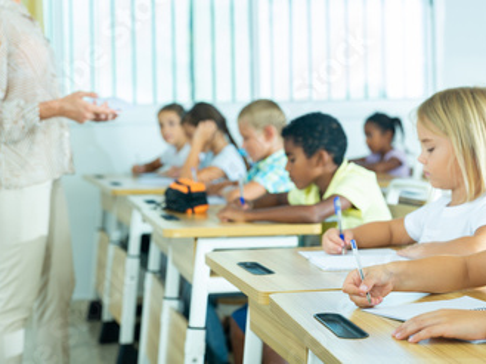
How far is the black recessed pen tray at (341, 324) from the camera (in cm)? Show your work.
Opposite edges: (314, 315), (368, 336)
Physical size ≈ 8.5 cm
Apparent size = √((368 − 314)² + (336 − 315)²) = 58 px
Focal length ≈ 880 px
Depth = focal length × physical size / apparent size = 880 × 8.5 / 58 = 129.0 cm
